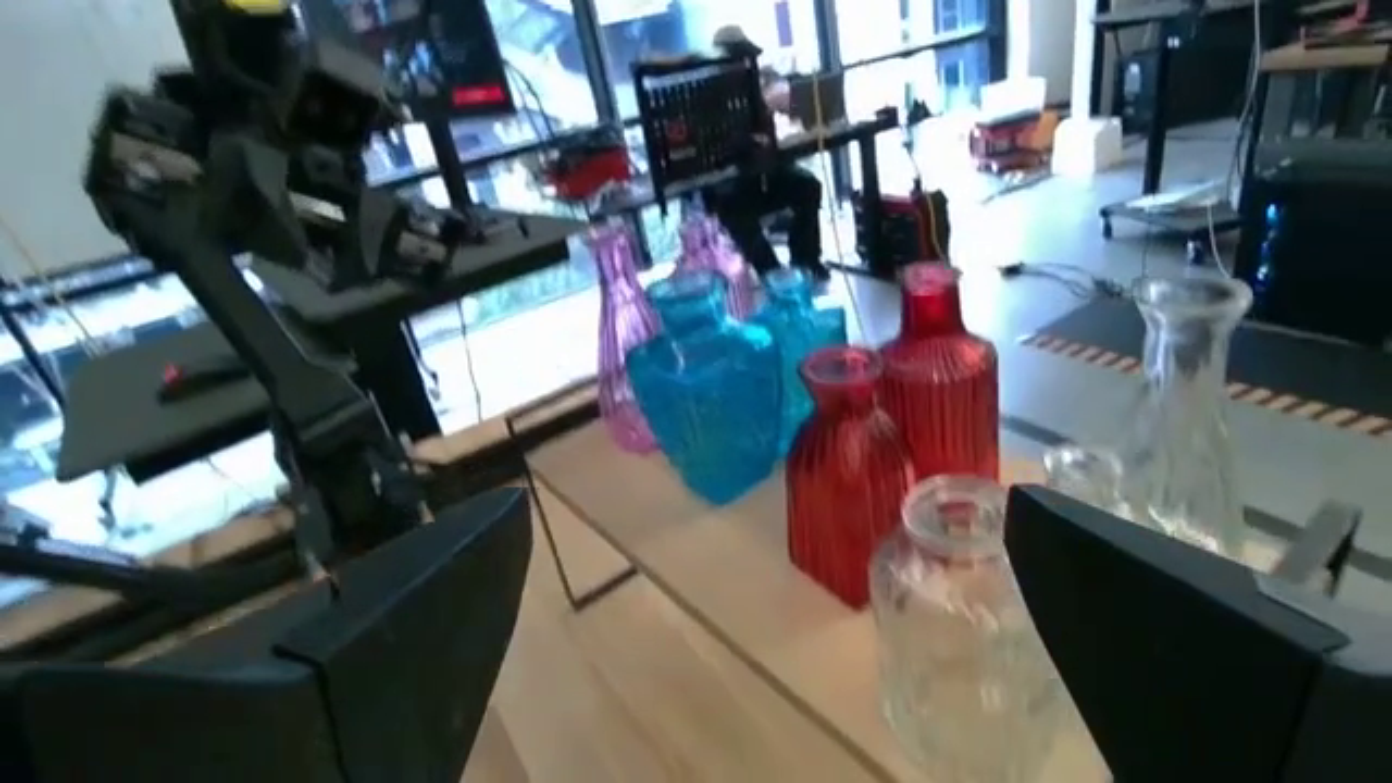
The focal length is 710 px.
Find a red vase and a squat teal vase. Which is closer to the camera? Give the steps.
Red vase: pixel (849, 460), depth: about 30.4 cm
Squat teal vase: pixel (703, 370), depth: about 36.9 cm
Compare the depths: 30.4 < 36.9
Answer: red vase
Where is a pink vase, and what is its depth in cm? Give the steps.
Position in the image: (625, 314)
Edges: (617, 222), (635, 450)
Apparent size = sqrt((635 - 617)^2 + (450 - 222)^2) = 229 px
Actual size: about 15.0 cm
Distance = focal length * actual size / apparent size = 710 * 15.0 / 229 = 46.5 cm
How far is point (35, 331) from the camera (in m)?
2.536
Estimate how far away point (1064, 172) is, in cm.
434.5
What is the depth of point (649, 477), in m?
0.456
